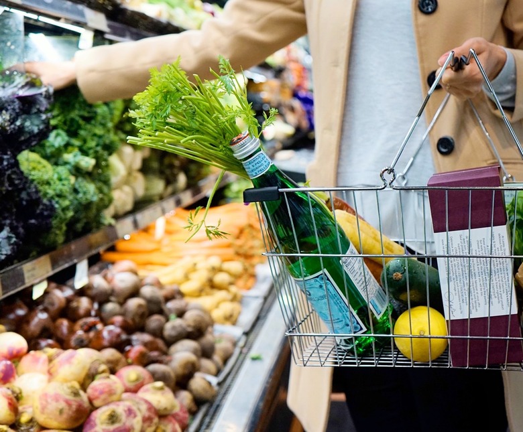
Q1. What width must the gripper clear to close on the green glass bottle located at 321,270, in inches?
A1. 2.8 in, roughly.

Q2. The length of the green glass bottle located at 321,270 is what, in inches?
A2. Best guess, 10.5 in.

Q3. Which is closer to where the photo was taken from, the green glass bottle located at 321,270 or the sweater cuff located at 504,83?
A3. The green glass bottle is closer to the camera.

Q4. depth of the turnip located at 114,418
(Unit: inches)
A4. Depth: 47.8 in.

